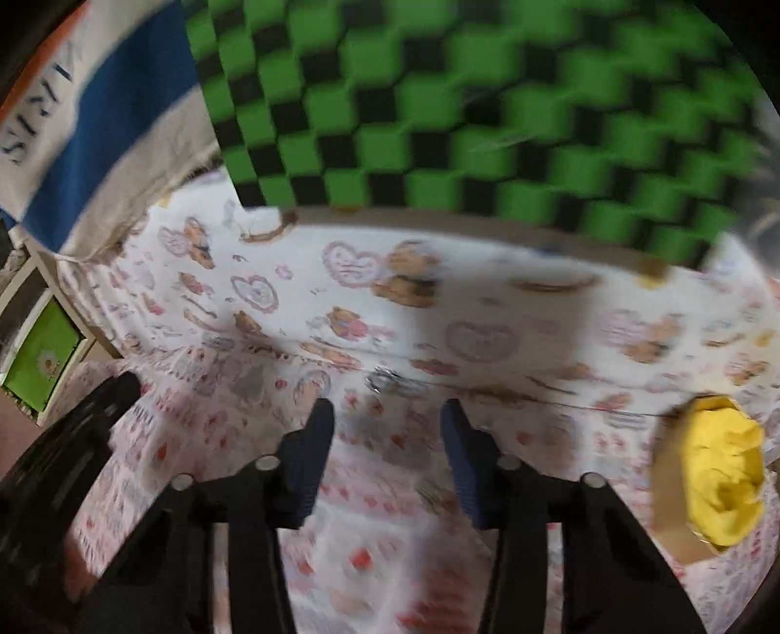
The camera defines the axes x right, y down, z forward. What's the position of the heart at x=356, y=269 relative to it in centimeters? [-1.4, -2.7, 13.2]
